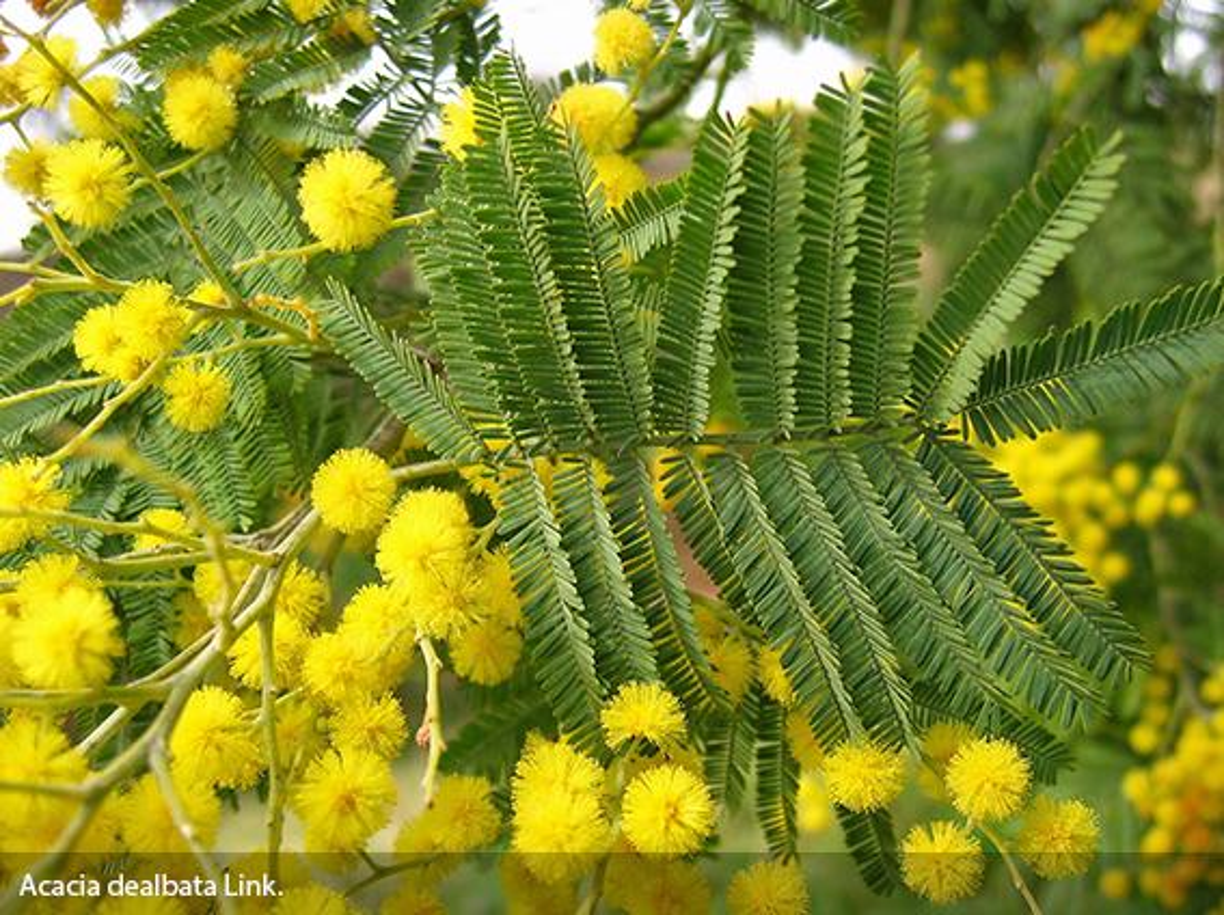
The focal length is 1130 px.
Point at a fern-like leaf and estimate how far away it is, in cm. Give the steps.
Pixel: (1009, 272)
Opposite edges: (916, 408), (1114, 137)
Size in pixels = √((1114 − 916)² + (408 − 137)²) = 336 px
Actual size ≈ 2.7 cm
Depth = focal length × actual size ÷ size in pixels = 1130 × 2.7 ÷ 336 = 9.1 cm
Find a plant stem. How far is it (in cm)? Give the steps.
Pixel: (430, 717)
Opposite edges: (424, 633), (430, 806)
Size in pixels = √((430 − 424)² + (806 − 633)²) = 173 px
Actual size ≈ 1.3 cm
Depth = focal length × actual size ÷ size in pixels = 1130 × 1.3 ÷ 173 = 8.5 cm
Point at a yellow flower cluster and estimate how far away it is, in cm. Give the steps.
Pixel: (1093, 495)
Opposite edges: (991, 449), (1184, 516)
Size in pixels = √((1184 − 991)² + (516 − 449)²) = 204 px
Actual size ≈ 3.5 cm
Depth = focal length × actual size ÷ size in pixels = 1130 × 3.5 ÷ 204 = 19.4 cm
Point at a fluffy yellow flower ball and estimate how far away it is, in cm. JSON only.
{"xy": [68, 642], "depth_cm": 7.2}
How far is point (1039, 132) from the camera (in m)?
0.207
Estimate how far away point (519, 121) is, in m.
0.088
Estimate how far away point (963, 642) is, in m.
0.087
